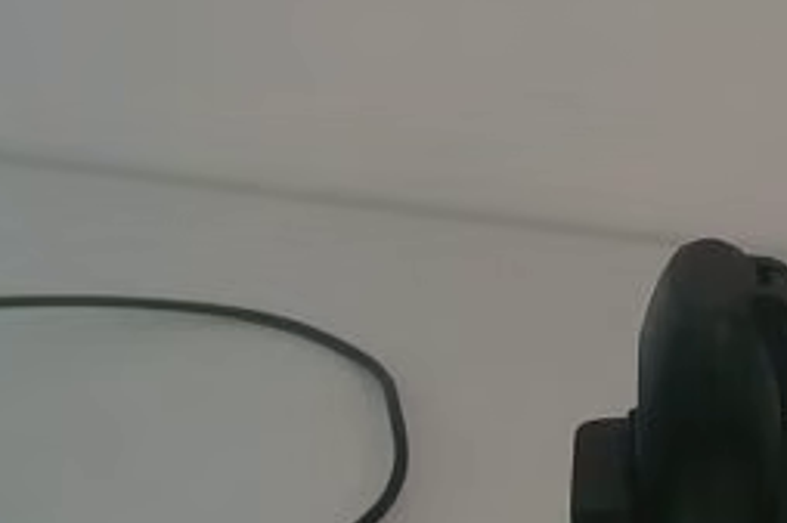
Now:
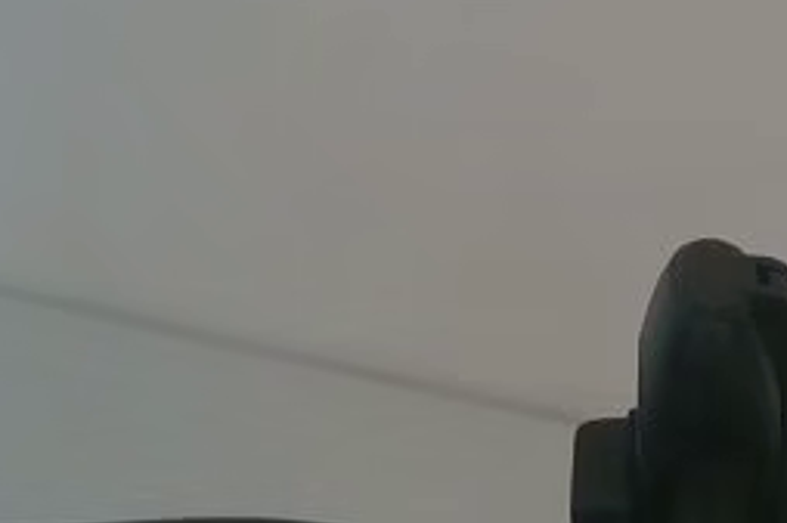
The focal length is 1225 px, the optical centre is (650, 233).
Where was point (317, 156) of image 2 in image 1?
out of view
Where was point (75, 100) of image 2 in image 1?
out of view
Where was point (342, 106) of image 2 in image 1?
out of view
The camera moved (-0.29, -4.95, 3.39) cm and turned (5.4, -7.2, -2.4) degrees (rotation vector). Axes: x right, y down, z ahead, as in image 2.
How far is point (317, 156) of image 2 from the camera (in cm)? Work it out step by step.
In image 1: out of view, so can't triangulate
Estimated depth ≈ 60.7 cm
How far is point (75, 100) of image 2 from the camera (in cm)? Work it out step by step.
In image 1: out of view, so can't triangulate
Estimated depth ≈ 66.0 cm
